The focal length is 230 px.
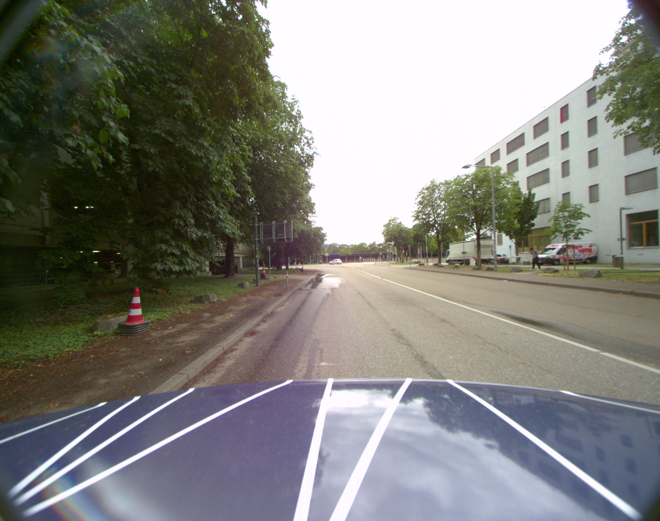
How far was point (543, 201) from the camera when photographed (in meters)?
31.9

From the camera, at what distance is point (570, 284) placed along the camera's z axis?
35.5 ft

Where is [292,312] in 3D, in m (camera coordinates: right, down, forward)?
(-1.33, 1.68, 7.96)

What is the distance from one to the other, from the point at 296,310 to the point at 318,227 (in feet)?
85.8

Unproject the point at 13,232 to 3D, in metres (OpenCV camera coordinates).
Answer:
(-11.57, -1.12, 8.42)

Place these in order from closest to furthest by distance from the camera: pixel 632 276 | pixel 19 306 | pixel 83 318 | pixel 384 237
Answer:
pixel 83 318 → pixel 19 306 → pixel 632 276 → pixel 384 237

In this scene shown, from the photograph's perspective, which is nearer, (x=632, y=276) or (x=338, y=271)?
(x=632, y=276)

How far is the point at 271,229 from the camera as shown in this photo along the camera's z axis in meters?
14.3

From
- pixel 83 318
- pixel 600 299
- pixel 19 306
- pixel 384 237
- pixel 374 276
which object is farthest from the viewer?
pixel 384 237

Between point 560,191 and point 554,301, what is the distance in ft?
104

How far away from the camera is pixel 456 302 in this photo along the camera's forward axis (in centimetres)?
853

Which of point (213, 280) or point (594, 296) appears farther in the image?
point (213, 280)

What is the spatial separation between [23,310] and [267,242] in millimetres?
9464

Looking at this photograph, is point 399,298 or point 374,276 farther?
point 374,276

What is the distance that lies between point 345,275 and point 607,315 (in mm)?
20911

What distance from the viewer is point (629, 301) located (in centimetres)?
761

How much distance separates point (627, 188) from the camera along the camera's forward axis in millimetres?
22918

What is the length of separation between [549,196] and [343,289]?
34588 mm

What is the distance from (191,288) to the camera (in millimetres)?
12427

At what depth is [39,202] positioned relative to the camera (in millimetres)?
14062

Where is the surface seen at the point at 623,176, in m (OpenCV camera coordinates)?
(29.18, -8.68, 23.13)

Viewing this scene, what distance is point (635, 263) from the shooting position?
884 inches

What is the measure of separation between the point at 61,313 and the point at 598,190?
42072 millimetres
